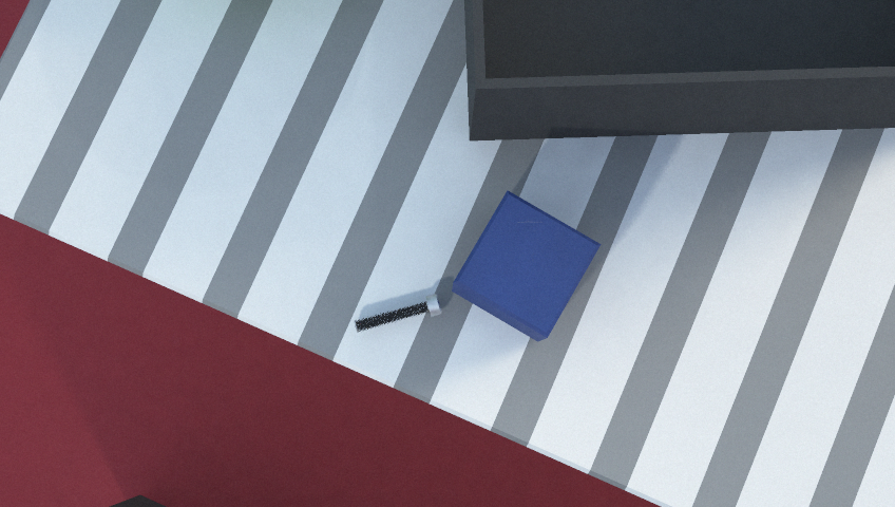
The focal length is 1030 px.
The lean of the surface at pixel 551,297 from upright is 90 degrees.
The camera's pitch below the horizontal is 83 degrees.
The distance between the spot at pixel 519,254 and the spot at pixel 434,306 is 2.1 inches.
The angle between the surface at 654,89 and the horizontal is 90 degrees.
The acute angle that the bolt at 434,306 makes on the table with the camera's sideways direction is 16 degrees.
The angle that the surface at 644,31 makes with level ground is 0 degrees.
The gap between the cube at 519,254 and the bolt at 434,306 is 0.3 inches.
